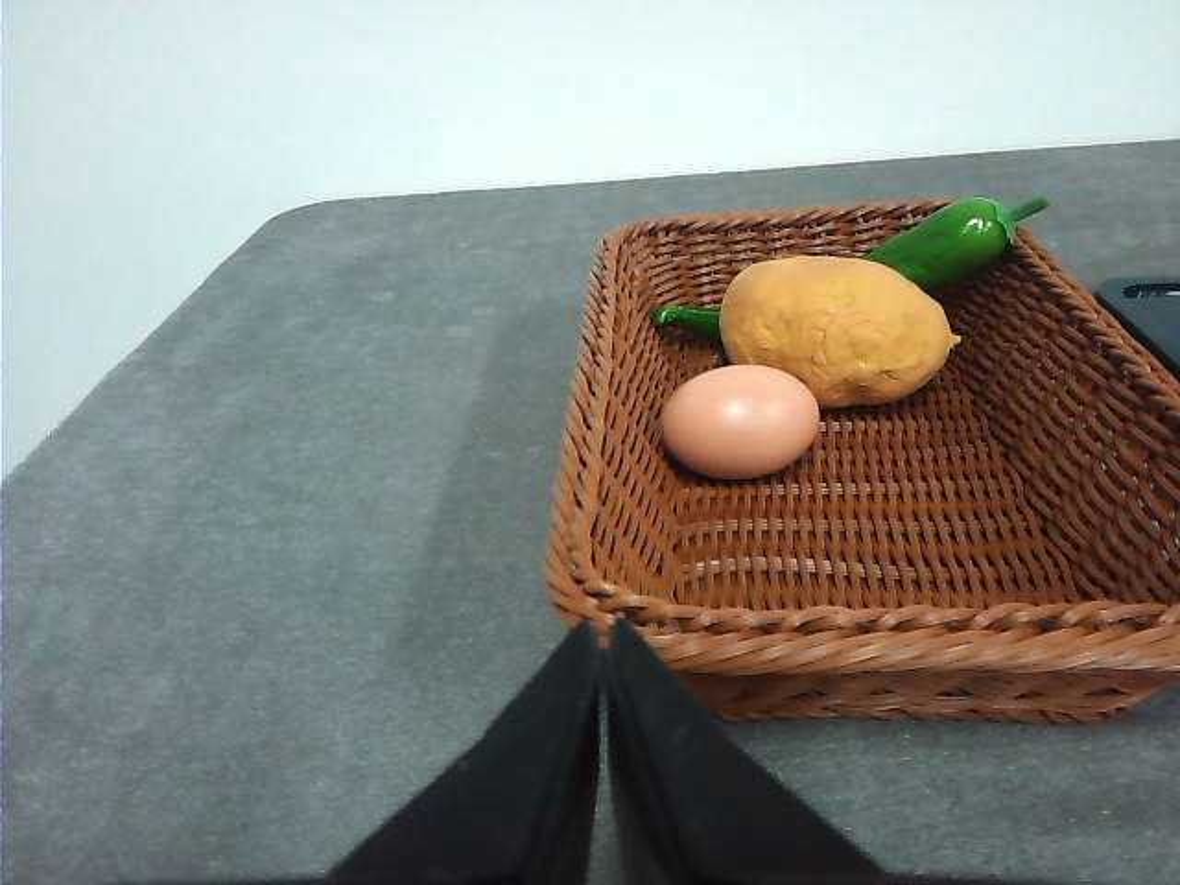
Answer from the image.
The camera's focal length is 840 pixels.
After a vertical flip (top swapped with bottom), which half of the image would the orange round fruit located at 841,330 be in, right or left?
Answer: Right
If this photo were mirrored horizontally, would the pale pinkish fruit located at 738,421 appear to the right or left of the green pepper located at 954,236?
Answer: Right
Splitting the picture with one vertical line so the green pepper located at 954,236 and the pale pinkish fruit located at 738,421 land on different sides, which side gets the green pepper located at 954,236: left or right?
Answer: Right
